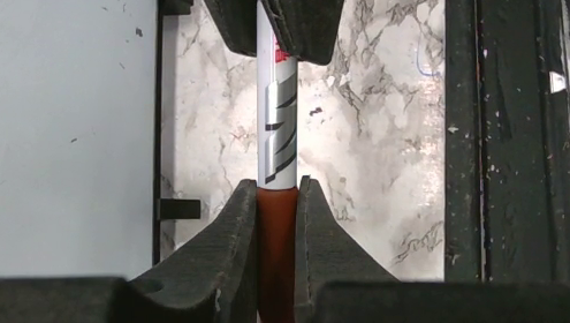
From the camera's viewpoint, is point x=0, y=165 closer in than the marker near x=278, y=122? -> no
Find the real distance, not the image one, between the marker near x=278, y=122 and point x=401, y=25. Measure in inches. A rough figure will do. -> 11 in
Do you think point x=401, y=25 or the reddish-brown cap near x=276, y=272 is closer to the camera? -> the reddish-brown cap near x=276, y=272
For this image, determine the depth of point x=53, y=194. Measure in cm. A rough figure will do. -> 27 cm
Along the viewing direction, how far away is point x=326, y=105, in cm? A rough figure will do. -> 36 cm
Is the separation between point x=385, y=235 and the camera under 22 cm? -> no
